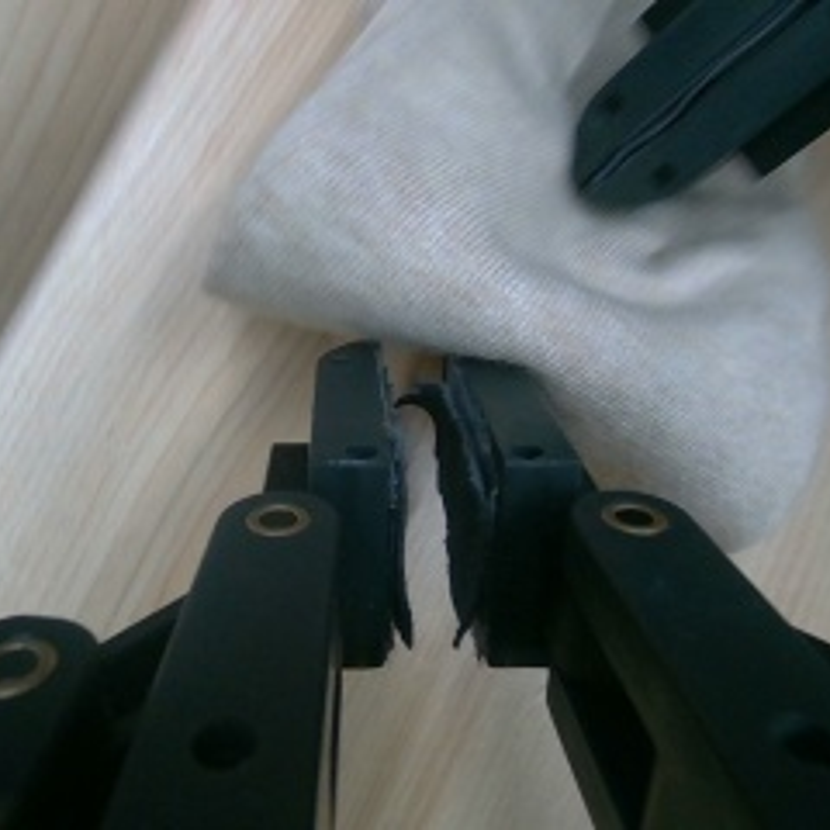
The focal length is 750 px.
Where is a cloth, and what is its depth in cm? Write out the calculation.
Pixel: (527, 223)
Opposite edges: (313, 96), (824, 351)
Apparent span = √((824 − 313)² + (351 − 96)²) = 571 px
Real span ≈ 6.8 cm
Distance = focal length × real span / apparent span = 750 × 6.8 / 571 = 8.9 cm
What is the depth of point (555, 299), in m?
0.09
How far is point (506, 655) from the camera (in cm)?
8.5
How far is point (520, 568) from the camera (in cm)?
8.1
